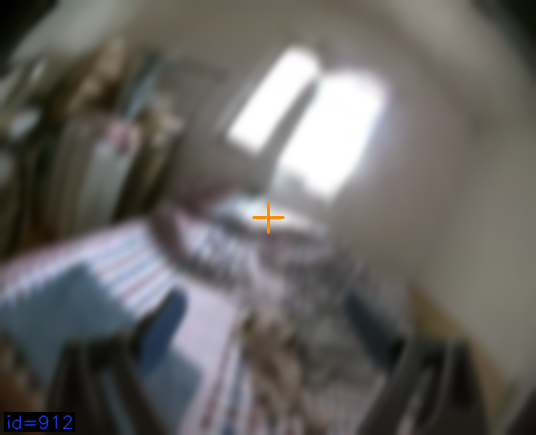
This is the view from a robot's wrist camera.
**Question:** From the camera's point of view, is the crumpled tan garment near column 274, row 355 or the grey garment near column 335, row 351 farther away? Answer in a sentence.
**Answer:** In this photo, of the grey garment near column 335, row 351 and the crumpled tan garment near column 274, row 355, the more distant one is the grey garment.

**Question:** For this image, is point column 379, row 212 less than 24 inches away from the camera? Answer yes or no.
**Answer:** no

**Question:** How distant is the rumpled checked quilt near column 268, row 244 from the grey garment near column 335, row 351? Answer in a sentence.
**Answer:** The Euclidean distance from the grey garment near column 335, row 351 to the rumpled checked quilt near column 268, row 244 measures 22.9 inches.

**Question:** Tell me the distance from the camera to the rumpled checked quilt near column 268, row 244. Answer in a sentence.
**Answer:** Measured from the camera, the rumpled checked quilt near column 268, row 244 is 39.4 inches away.

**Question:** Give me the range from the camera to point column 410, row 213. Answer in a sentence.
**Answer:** In camera coordinates, point column 410, row 213 has a depth of 54.3 inches.

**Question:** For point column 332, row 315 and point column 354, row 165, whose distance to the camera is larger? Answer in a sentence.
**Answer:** Of point column 332, row 315 and point column 354, row 165, the camera is farther from point column 354, row 165.

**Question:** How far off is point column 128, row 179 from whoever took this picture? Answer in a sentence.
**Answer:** The camera is separated from point column 128, row 179 by 44.6 inches.

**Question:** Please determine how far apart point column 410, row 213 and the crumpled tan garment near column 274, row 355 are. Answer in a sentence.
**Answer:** The distance separating point column 410, row 213 and the crumpled tan garment near column 274, row 355 is roughly 60.8 inches.

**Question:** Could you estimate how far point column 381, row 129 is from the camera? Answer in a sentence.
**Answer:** Seen from the camera, point column 381, row 129 lies at a depth of 49.6 inches.

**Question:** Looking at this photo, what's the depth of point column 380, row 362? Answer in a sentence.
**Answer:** The depth at point column 380, row 362 is 3.0 inches.

